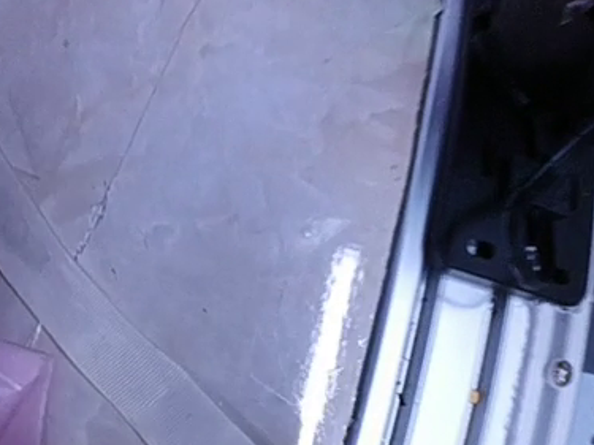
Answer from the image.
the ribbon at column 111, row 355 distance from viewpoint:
165 millimeters
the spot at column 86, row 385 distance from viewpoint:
161 millimeters
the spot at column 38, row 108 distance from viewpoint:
177 millimeters
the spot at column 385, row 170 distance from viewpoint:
201 millimeters
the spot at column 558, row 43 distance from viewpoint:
177 millimeters
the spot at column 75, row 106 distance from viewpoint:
180 millimeters
